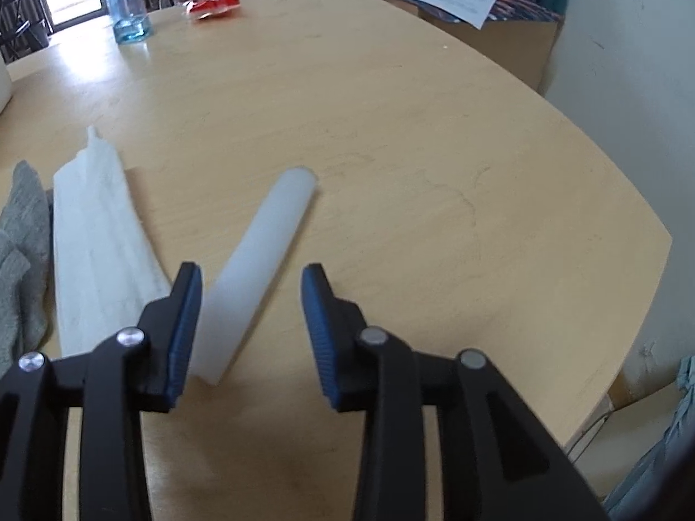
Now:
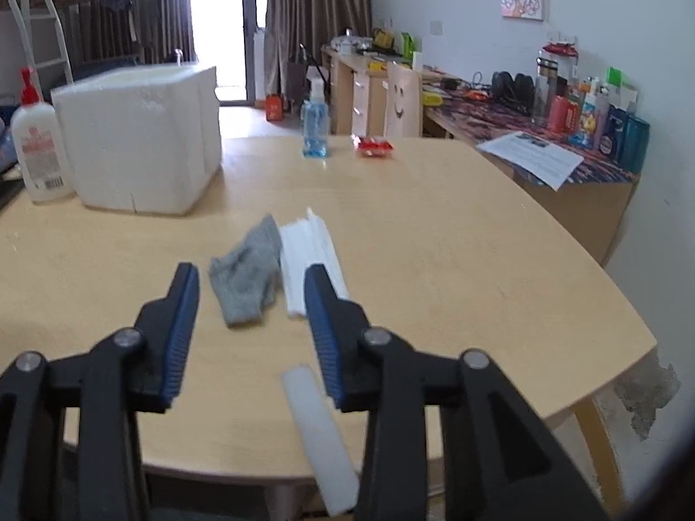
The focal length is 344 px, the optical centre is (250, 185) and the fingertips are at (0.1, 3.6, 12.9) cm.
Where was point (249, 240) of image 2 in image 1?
[1, 220]
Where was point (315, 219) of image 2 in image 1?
[94, 144]
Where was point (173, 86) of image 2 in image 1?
out of view
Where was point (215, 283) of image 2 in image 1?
out of view
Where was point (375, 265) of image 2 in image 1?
[213, 189]
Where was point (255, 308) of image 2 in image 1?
[5, 359]
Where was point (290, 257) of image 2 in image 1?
[60, 231]
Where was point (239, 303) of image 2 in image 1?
out of view
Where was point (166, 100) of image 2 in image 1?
out of view
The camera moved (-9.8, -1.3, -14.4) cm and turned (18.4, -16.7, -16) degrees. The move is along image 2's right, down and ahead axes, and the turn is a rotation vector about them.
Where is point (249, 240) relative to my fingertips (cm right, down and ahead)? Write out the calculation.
Match in image 1: (1, 220)
Lens distortion: too large to triangulate
Estimated depth ~ 32.6 cm
Right of the camera = (x - centre x) * depth / focal length = (249 - 250) * 32.6 / 344 = -0.1 cm
Down from the camera = (y - centre y) * depth / focal length = (240 - 185) * 32.6 / 344 = 5.2 cm
From the fingertips = (right, down, depth) - fingertips = (-0.1, 5.2, 32.6) - (0.1, 3.6, 12.9) = (-0.2, 1.6, 19.7) cm
Between the fingers? no
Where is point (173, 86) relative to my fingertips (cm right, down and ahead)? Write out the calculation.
Match in image 1: out of view, so can't triangulate
Estimated depth ~ 33.8 cm
Right of the camera ~ -7.9 cm
Down from the camera ~ -10.2 cm
From the fingertips = (right, down, depth) - fingertips = (-7.9, -10.2, 33.8) - (0.1, 3.6, 12.9) = (-8.0, -13.8, 20.9) cm
Between the fingers? no
